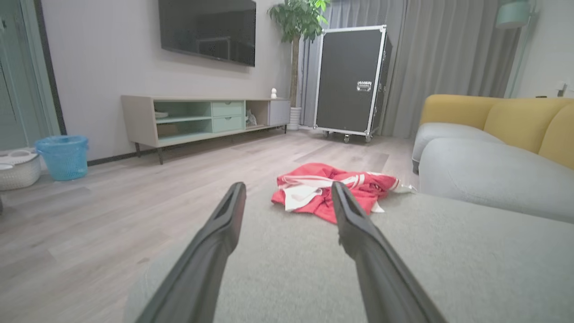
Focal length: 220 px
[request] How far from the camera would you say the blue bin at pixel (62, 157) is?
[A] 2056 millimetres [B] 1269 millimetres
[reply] [B] 1269 millimetres
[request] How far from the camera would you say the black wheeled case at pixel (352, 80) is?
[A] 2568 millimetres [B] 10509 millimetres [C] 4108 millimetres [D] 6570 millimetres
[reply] [A] 2568 millimetres
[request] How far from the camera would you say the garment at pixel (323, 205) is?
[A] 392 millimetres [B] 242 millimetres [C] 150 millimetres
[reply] [A] 392 millimetres
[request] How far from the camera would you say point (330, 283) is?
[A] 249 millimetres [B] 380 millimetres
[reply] [A] 249 millimetres
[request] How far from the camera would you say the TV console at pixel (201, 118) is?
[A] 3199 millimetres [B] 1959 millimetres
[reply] [B] 1959 millimetres
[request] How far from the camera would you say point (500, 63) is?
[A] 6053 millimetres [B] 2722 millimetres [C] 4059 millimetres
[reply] [B] 2722 millimetres
